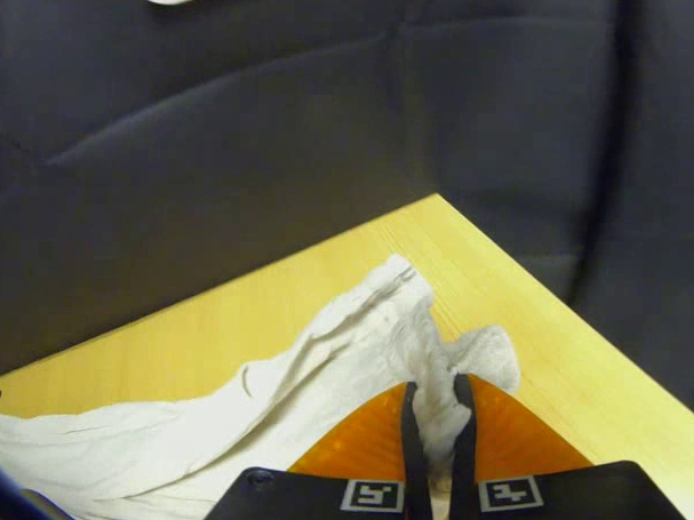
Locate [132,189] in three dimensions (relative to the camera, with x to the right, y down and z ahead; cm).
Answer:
(-18.2, -5.8, 26.2)

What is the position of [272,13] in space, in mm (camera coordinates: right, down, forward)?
(-58, -173, 181)

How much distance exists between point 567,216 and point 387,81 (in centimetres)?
31.3

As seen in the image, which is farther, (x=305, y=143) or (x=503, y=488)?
(x=305, y=143)

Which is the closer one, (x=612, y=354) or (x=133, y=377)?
(x=612, y=354)

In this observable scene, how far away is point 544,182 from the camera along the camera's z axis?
0.383 meters

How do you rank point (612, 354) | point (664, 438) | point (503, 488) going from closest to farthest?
point (503, 488) → point (664, 438) → point (612, 354)

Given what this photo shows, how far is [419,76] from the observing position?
255 mm

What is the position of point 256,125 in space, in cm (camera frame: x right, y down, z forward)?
(-7.2, -11.2, 25.5)

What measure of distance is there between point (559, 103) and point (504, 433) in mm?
372

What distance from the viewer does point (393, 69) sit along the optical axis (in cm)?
24.4

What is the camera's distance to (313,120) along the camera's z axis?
26.9cm

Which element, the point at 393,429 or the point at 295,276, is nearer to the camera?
the point at 393,429

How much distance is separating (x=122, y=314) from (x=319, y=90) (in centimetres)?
36.7

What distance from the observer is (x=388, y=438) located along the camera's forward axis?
0.322 ft

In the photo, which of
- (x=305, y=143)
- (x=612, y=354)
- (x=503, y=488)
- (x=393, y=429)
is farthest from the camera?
(x=305, y=143)

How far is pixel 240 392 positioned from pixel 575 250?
45.0 centimetres

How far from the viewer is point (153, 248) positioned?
1.073ft

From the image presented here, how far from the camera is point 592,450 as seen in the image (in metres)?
0.164

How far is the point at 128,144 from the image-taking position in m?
0.230

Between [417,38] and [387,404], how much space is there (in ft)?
0.875

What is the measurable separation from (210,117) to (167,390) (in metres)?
0.282

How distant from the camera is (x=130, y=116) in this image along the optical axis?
21.1cm
